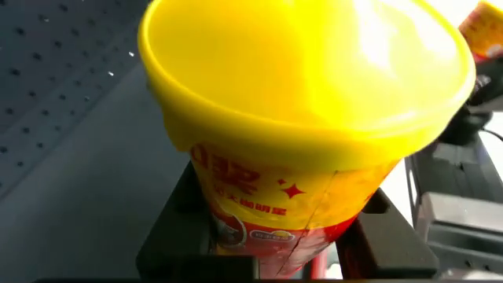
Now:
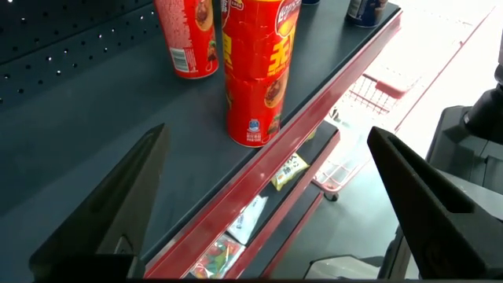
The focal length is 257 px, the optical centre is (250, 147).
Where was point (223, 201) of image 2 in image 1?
out of view
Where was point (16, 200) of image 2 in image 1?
out of view
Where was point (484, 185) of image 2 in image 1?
[473, 195]
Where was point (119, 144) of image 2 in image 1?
out of view
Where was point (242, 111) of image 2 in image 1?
out of view
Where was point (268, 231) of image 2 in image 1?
out of view
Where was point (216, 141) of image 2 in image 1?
out of view
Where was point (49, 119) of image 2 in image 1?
out of view
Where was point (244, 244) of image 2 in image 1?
out of view
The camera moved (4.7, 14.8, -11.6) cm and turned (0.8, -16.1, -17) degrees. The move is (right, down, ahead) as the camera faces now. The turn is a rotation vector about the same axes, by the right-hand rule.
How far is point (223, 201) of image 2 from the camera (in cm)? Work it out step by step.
Same point in image 1: out of view, so can't triangulate
Depth by eye ≈ 27.3 cm
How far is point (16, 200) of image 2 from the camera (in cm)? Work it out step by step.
Same point in image 1: out of view, so can't triangulate
Depth by eye ≈ 26.0 cm
